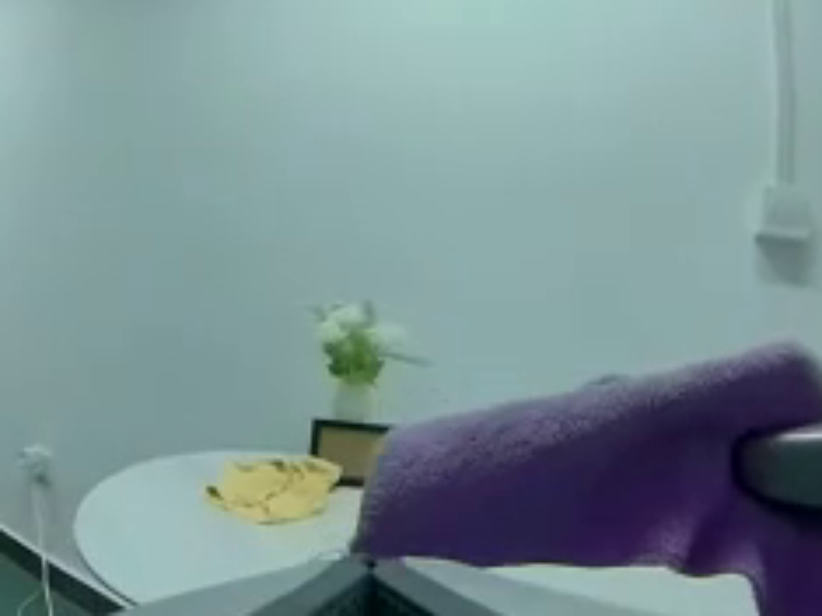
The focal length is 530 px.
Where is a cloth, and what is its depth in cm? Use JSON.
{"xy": [274, 491], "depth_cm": 79.5}
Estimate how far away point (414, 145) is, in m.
1.06
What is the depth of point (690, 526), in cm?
16.5
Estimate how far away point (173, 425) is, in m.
1.27
